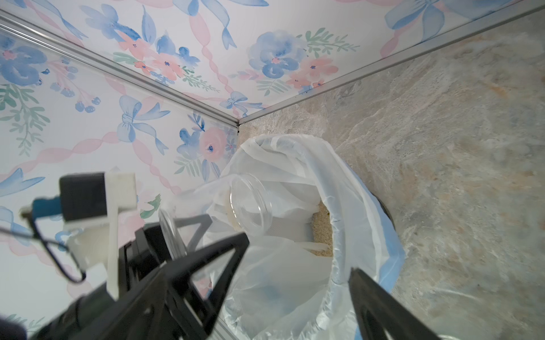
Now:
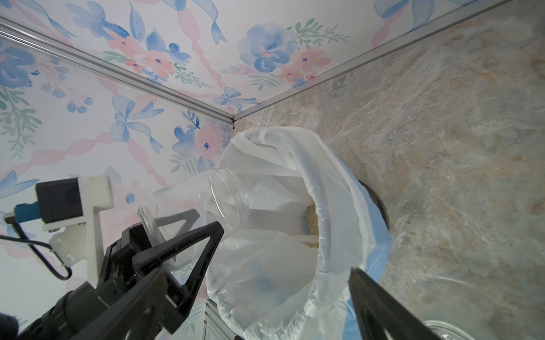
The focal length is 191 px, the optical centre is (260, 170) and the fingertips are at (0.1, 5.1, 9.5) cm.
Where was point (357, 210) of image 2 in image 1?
[370, 222]
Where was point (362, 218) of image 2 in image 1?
[375, 229]
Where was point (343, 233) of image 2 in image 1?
[356, 245]
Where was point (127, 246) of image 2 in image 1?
[145, 251]
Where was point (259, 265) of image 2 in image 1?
[266, 272]
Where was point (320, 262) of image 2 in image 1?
[334, 273]
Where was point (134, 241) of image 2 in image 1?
[150, 244]
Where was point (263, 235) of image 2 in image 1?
[269, 241]
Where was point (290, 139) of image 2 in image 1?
[303, 147]
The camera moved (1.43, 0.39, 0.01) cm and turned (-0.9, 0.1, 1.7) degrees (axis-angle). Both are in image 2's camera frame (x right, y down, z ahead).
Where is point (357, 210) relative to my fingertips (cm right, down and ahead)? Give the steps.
Same point in image 1: (370, 222)
Lens distortion: small
With the camera's turn undone = (370, 222) rotated by (0.9, -0.1, -1.7) degrees = (371, 215)
Disparity in x = 371 - 357 = 14 px
Pixels from centre = 371 - 260 = 111 px
Depth = (focal length · move right - pixels from centre · move ahead) / disparity = (191 · 1.43 - 111 · 0.01) / 14 = (273.13 - 1.11) / 14 = 272.02 / 14 = 19.4 cm
Right of the camera ≈ 9.8 cm
Down from the camera ≈ 3.9 cm
Offset = (right, down, depth) - fingertips = (9.8, 3.9, 19.4) - (0.1, 5.1, 9.5) = (9.7, -1.2, 9.9) cm
Between the fingers? no
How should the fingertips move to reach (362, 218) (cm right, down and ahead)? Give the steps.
Same point in image 1: (375, 229)
Lens distortion: small
With the camera's turn undone = (375, 229) rotated by (0.9, -0.1, -1.7) degrees = (376, 222)
Disparity in x = 376 - 362 = 14 px
Pixels from centre = 376 - 260 = 116 px
Depth = (focal length · move right - pixels from centre · move ahead) / disparity = (191 · 1.43 - 116 · 0.01) / 14 = (273.13 - 1.16) / 14 = 271.97 / 14 = 19.4 cm
Right of the camera ≈ 10.3 cm
Down from the camera ≈ 4.6 cm
Offset = (right, down, depth) - fingertips = (10.3, 4.6, 19.4) - (0.1, 5.1, 9.5) = (10.2, -0.5, 9.9) cm
Between the fingers? no
